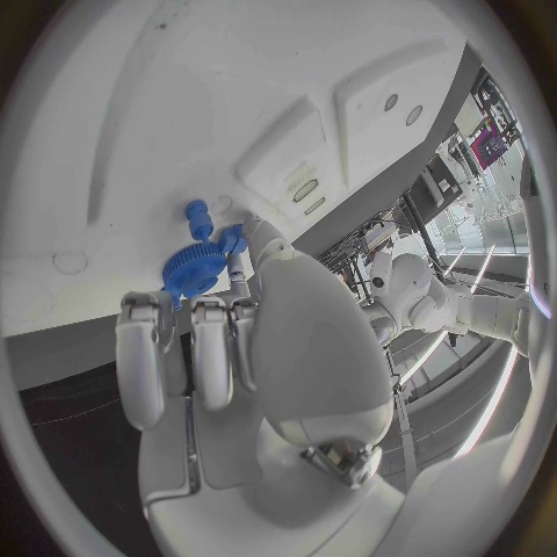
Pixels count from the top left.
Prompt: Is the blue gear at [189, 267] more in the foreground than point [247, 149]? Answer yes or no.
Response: No

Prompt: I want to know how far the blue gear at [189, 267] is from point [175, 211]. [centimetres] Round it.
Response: ~5 cm

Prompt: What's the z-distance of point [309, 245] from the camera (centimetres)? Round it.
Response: ~33 cm

